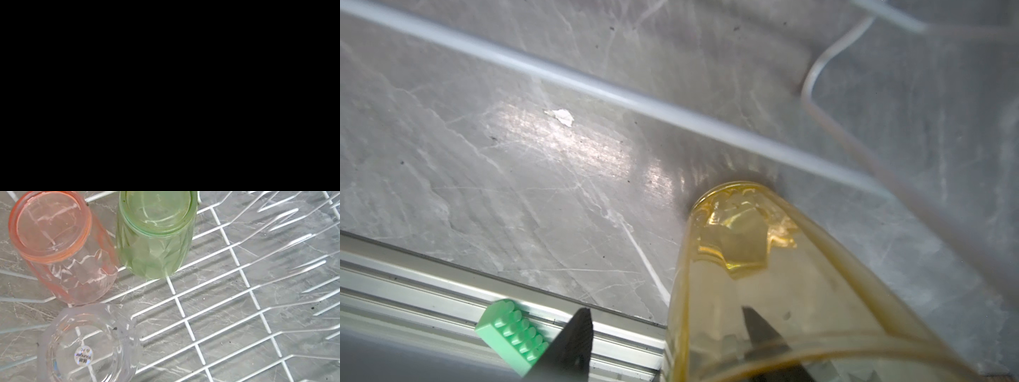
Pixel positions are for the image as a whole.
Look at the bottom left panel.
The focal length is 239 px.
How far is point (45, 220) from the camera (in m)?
0.184
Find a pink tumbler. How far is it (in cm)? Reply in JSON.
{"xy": [63, 243], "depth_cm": 17.9}
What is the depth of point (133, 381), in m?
0.267
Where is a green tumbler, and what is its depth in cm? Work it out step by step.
Pixel: (155, 218)
Edge pixels: (116, 214), (194, 224)
Apparent size = sqrt((194 - 116)^2 + (224 - 214)^2) = 79 px
Physical size: about 6.1 cm
Depth = focal length * physical size / apparent size = 239 * 6.1 / 79 = 18.5 cm
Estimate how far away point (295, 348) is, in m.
0.281
